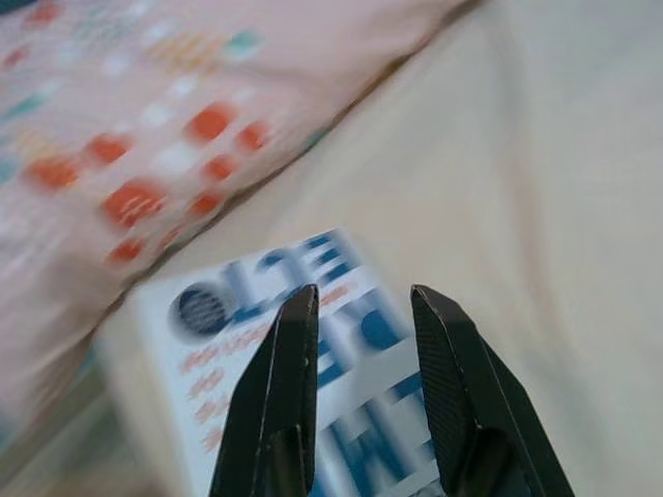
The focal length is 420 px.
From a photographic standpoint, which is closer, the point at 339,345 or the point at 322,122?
the point at 339,345

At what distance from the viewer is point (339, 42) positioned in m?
0.396

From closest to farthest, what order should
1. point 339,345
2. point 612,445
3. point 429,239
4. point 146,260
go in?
point 612,445, point 339,345, point 429,239, point 146,260

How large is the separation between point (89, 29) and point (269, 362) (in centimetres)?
42.8

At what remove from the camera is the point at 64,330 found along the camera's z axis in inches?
13.29

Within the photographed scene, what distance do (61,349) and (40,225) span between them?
4.02 inches

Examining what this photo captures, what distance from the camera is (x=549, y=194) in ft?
0.934

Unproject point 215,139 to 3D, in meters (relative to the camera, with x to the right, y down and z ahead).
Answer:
(-0.096, -0.088, 0.353)

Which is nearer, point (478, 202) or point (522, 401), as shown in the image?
point (522, 401)

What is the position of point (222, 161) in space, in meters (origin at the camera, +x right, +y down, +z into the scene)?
(-0.091, -0.070, 0.356)

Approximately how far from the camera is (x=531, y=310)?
24.3 centimetres

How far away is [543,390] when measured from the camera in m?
0.215

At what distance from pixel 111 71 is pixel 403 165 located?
25.9cm

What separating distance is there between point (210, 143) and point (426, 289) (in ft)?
0.944

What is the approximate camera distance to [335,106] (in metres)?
0.404

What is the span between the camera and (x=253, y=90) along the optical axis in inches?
14.44

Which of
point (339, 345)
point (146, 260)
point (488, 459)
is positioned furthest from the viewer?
point (146, 260)

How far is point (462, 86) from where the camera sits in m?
0.388

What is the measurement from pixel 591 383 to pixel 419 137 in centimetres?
23.2

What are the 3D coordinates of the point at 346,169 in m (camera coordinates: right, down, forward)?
(0.014, -0.066, 0.373)

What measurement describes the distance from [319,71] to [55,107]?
0.727 feet

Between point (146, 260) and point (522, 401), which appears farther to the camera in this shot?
point (146, 260)

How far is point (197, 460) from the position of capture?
22.2 centimetres
